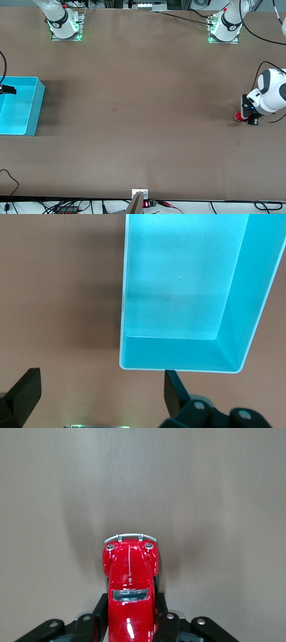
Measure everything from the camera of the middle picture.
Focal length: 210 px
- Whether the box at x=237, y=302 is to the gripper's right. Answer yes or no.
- yes
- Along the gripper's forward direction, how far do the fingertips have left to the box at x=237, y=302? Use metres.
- About 0.258 metres, forward only.
